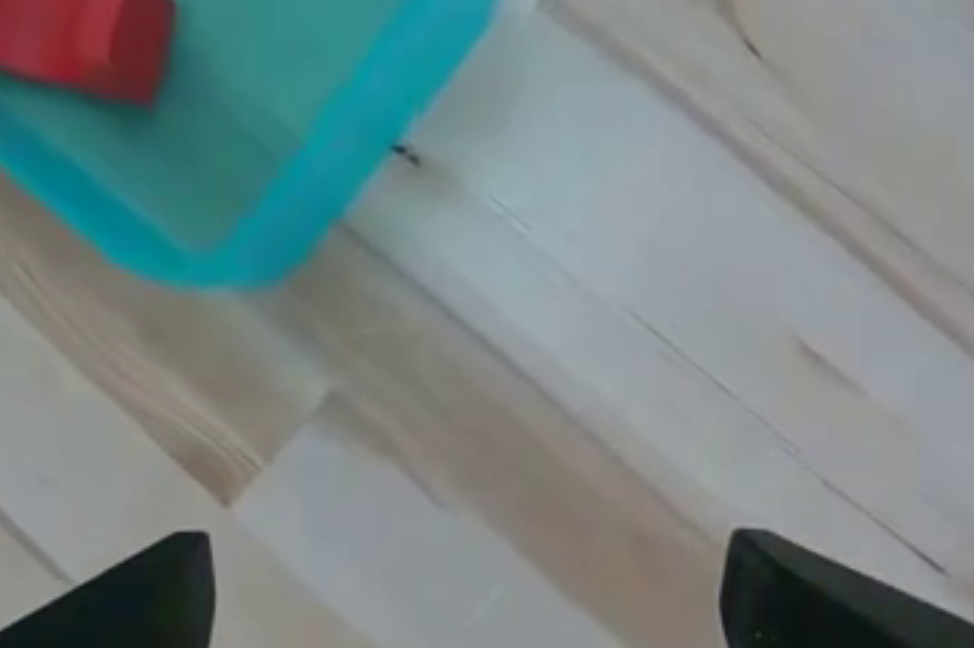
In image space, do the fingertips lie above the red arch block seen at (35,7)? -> no
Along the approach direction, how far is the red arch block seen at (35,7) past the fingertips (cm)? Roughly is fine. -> 16 centimetres
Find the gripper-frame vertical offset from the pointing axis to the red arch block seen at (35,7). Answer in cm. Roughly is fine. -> up 7 centimetres
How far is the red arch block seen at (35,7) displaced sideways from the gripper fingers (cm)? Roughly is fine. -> left 10 centimetres
